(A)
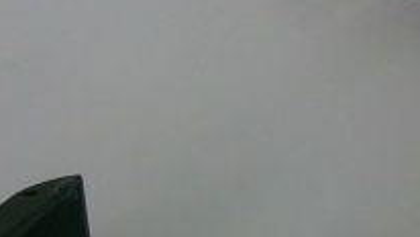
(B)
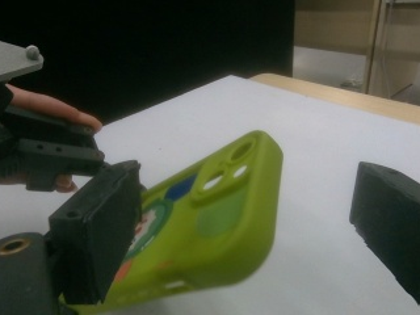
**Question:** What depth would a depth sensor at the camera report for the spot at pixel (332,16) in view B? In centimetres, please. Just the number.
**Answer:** 161.4

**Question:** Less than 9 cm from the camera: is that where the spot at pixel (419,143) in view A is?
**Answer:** No.

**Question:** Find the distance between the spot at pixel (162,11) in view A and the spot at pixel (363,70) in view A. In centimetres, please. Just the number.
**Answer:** 15.2

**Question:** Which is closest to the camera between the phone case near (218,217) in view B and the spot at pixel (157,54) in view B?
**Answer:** phone case near (218,217) in view B

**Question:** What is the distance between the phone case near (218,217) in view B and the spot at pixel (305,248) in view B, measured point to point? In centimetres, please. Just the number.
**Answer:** 14.7

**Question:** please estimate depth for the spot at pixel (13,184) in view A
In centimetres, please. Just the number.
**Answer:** 21.5

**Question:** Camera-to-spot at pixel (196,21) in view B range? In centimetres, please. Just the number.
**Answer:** 116.8

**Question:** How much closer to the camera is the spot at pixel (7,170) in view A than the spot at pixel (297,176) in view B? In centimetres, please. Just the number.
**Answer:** 7.3

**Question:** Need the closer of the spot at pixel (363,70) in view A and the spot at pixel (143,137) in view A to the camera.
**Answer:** spot at pixel (143,137) in view A

